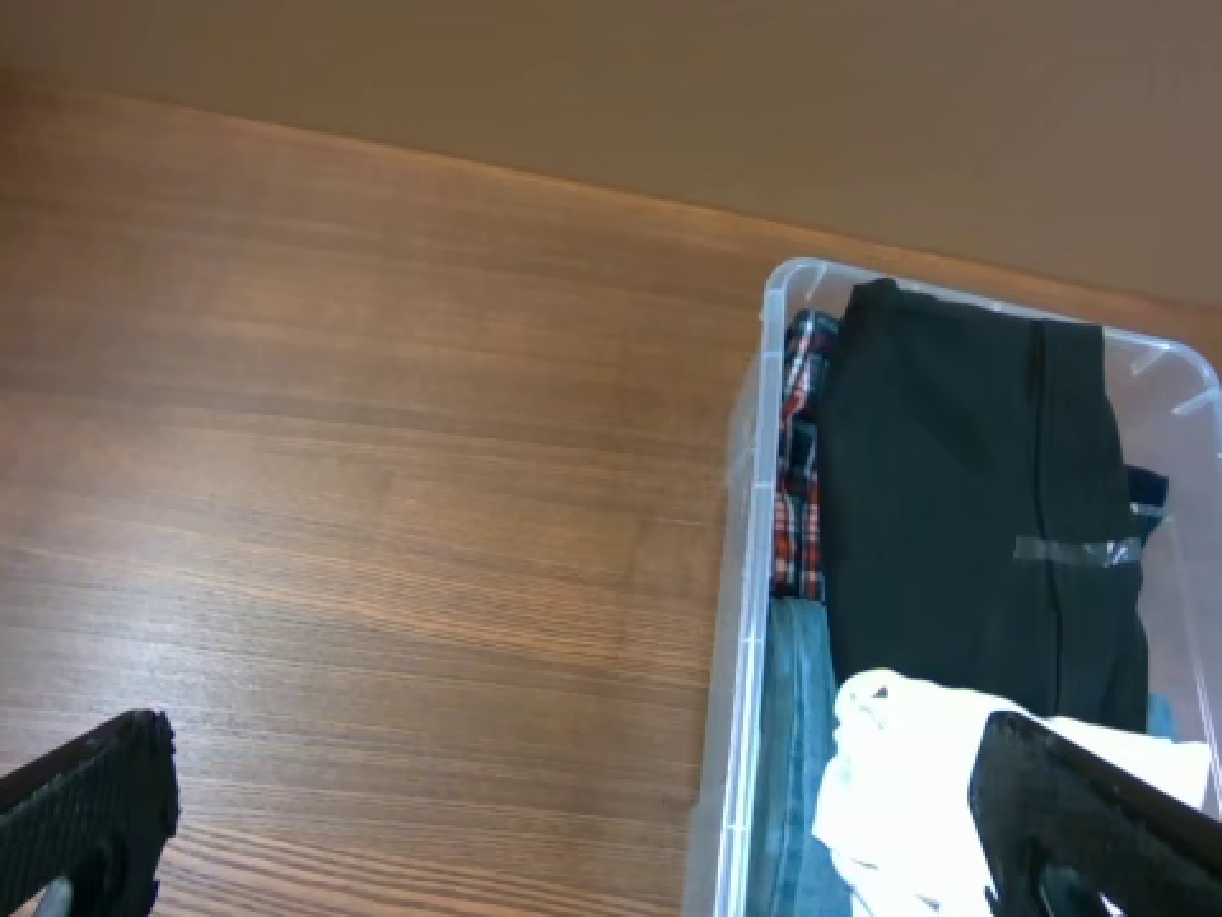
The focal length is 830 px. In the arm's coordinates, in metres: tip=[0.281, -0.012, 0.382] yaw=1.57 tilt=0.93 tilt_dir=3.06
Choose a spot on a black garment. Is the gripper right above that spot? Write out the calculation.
Black garment: at (971, 441)
Going straight down, the gripper lands at: (487, 852)
Offset right in the picture ≈ 0.247 m
Offset up in the picture ≈ 0.202 m
Picture right, in the arm's axes = (cos(yaw), sin(yaw)) = (cos(1.57), sin(1.57)) = (0.001, 1.000)
Picture up, in the arm's axes = (-sin(yaw), cos(yaw)) = (-1.000, 0.001)
Move = offset right × picture right + offset up × picture up = 0.247 × (0.001, 1.000) + 0.202 × (-1.000, 0.001) = (-0.202, 0.247) m
Target = tip + move = (0.281, -0.012) + (-0.202, 0.247) = (0.079, 0.235) m
Length of the move = √((-0.202)² + 0.247²) = 0.319 m
Lined up (within 0.02 m)? 0.319 ≥ 0.02, so no
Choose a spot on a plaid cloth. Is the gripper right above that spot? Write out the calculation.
Plaid cloth: at (813, 329)
Going straight down, the gripper lands at: (487, 852)
Offset right in the picture ≈ 0.169 m
Offset up in the picture ≈ 0.275 m
Picture right, in the arm's axes = (cos(yaw), sin(yaw)) = (cos(1.57), sin(1.57)) = (0.001, 1.000)
Picture up, in the arm's axes = (-sin(yaw), cos(yaw)) = (-1.000, 0.001)
Move = offset right × picture right + offset up × picture up = 0.169 × (0.001, 1.000) + 0.275 × (-1.000, 0.001) = (-0.275, 0.169) m
Target = tip + move = (0.281, -0.012) + (-0.275, 0.169) = (0.006, 0.157) m
Length of the move = √((-0.275)² + 0.169²) = 0.323 m
Lined up (within 0.02 m)? 0.323 ≥ 0.02, so no
